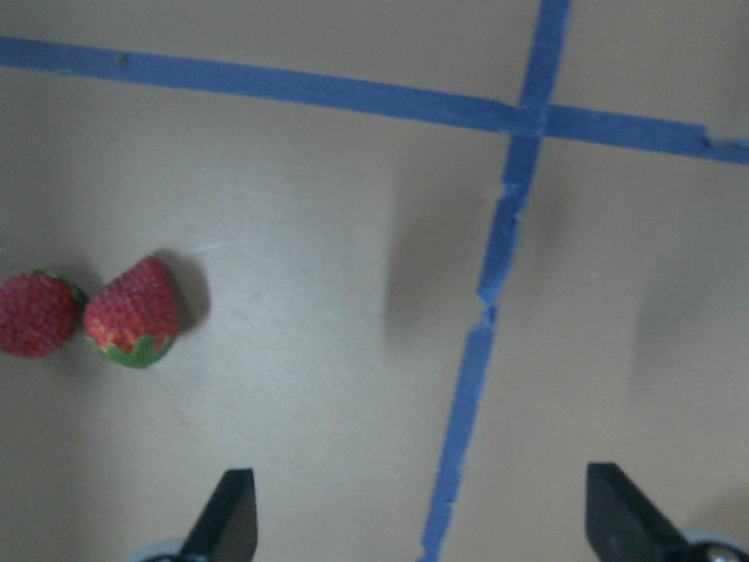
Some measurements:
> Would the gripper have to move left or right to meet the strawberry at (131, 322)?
Left
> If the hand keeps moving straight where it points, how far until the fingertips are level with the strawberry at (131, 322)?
2.6 centimeters
